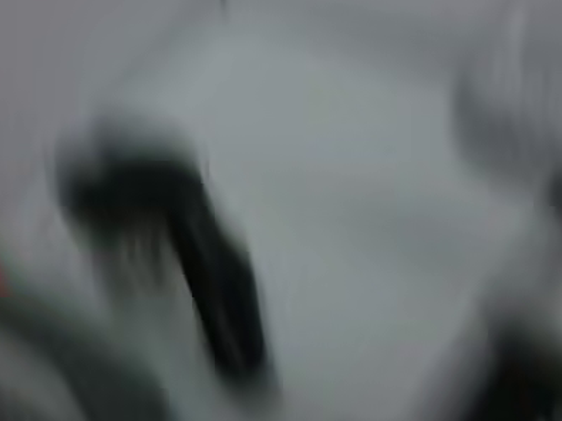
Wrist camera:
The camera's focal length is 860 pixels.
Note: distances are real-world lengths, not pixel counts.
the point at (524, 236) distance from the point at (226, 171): 21.7 centimetres
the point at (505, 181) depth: 67.2 centimetres
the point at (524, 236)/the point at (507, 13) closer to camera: the point at (524, 236)
